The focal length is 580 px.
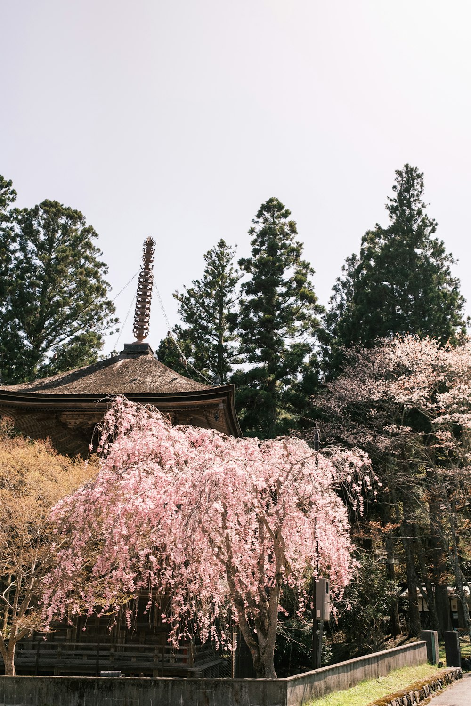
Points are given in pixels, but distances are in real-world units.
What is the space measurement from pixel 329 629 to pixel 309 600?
160 inches

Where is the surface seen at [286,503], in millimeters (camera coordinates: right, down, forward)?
(779, 2294, 8836)

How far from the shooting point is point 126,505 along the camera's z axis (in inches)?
356

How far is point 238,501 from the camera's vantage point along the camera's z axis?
9.09 m

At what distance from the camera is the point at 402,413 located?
23547 mm

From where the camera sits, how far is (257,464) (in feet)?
31.0

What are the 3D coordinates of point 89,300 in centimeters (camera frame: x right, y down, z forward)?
(-819, -294, 3247)

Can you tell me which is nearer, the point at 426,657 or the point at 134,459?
the point at 134,459

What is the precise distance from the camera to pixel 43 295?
31000mm

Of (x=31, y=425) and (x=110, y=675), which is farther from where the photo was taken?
(x=31, y=425)

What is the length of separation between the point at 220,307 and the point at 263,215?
6226 millimetres

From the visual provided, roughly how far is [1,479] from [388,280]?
71.4 feet

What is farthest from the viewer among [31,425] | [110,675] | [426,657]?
[31,425]

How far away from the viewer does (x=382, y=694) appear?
906 centimetres

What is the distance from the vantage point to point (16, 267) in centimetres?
3130

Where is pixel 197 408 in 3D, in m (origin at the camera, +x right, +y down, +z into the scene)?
(-1.01, 1.48, 15.38)

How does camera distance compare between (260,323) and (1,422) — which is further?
(260,323)

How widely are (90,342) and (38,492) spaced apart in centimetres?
1999

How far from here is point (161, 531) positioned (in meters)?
9.42

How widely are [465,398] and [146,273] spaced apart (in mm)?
12628

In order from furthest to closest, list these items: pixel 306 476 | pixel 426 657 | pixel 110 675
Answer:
1. pixel 426 657
2. pixel 110 675
3. pixel 306 476

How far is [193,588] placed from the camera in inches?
359

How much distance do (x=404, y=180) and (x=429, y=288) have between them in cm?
721
